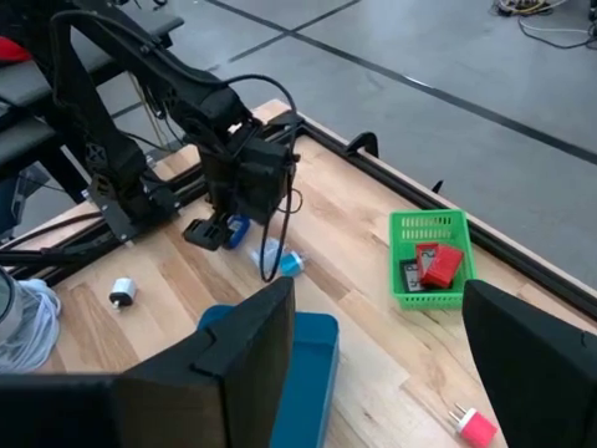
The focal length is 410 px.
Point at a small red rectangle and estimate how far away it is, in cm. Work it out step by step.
Position in the image: (439, 274)
Edges: (434, 285), (451, 246)
Size in the image = sqrt((451 - 434)^2 + (285 - 246)^2) = 43 px
Physical size ≈ 6.2 cm
Distance from the camera = focal length * physical size / size in the image = 410 * 6.2 / 43 = 59.1 cm
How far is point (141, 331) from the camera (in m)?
0.61
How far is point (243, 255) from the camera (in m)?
0.68
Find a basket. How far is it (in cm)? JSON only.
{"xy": [418, 225], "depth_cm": 63.7}
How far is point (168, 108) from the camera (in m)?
0.49
